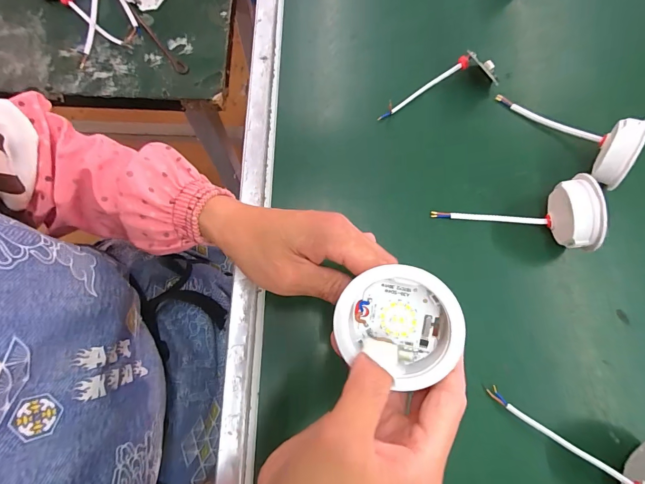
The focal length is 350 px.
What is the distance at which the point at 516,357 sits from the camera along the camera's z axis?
0.335 metres

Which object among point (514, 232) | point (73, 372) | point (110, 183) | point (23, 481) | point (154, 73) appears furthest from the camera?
point (154, 73)

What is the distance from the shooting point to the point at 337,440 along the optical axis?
166 millimetres

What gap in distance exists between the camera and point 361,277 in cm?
20.8

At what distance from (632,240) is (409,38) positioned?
0.390 m

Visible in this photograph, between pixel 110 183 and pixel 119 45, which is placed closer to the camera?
pixel 110 183

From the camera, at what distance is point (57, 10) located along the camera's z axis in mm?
444

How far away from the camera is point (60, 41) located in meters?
0.432

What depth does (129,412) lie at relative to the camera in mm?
253

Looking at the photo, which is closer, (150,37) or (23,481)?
(23,481)

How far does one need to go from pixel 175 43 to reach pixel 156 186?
0.926ft

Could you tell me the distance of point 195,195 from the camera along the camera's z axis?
260 mm

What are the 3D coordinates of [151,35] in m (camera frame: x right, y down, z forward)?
(-0.214, -0.257, 0.440)

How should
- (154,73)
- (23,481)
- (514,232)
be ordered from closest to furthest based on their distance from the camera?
(23,481)
(514,232)
(154,73)

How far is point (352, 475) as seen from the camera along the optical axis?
159 mm

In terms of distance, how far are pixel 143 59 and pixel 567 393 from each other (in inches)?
23.04

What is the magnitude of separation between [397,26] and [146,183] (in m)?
0.343

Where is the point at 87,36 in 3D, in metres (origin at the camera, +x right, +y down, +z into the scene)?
(-0.289, -0.252, 0.434)

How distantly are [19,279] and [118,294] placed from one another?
0.220ft

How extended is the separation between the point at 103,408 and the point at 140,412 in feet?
0.140

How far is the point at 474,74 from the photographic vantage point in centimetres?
40.6

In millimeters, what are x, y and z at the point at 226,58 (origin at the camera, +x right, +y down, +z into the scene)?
(-121, -232, 446)

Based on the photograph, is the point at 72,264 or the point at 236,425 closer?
the point at 72,264
